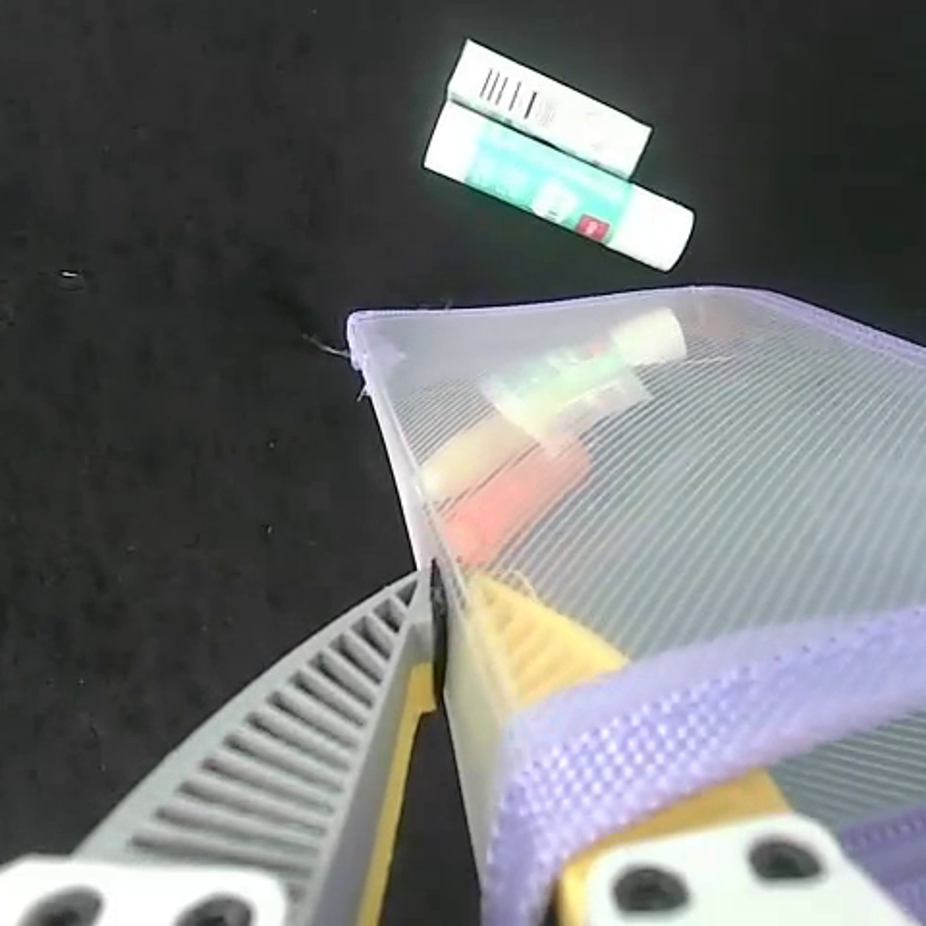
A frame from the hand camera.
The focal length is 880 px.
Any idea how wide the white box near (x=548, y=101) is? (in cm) 1.9 centimeters
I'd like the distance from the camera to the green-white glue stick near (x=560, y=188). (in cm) 28.7 centimeters
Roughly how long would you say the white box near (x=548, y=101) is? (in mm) 65 millimeters
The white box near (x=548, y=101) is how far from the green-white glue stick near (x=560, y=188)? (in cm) 2.7 centimeters
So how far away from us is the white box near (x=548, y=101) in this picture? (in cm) 28.2 centimeters
